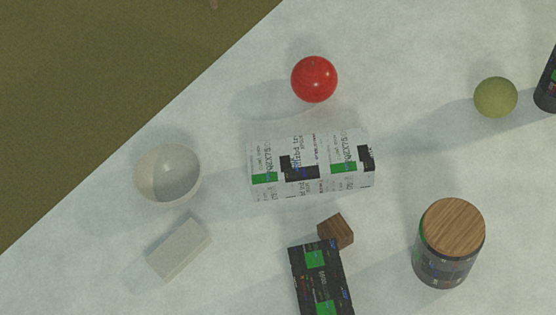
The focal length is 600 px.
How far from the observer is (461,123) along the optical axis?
0.97m

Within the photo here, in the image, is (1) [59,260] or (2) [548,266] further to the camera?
(1) [59,260]

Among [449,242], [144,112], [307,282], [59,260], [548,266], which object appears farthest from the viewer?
[144,112]

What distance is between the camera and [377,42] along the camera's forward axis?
1075 mm

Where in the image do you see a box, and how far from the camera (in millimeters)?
(310, 164), 889 millimeters

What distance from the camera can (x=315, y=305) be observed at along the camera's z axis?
76.5cm

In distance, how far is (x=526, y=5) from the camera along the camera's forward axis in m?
1.08

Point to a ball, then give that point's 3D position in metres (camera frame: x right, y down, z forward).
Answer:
(495, 97), at (0.333, -0.092, 0.921)

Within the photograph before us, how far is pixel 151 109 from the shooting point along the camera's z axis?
7.127ft

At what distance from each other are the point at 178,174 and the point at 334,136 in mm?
262

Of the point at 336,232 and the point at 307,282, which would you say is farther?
the point at 336,232

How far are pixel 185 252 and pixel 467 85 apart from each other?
539 millimetres

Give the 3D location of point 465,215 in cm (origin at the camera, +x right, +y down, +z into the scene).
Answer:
(23.3, 7.2, 74.7)

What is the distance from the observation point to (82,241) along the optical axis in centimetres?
93.6

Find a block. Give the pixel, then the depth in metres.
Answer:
[178, 250], 0.887 metres

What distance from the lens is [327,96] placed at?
98.6 centimetres

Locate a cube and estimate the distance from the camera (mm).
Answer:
(336,230), 860 mm

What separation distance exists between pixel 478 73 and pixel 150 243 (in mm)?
610

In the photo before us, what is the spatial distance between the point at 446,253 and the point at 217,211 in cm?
36.5

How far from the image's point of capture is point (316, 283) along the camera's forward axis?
2.555 feet

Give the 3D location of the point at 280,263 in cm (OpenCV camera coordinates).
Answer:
(0.4, 15.6, 88.4)
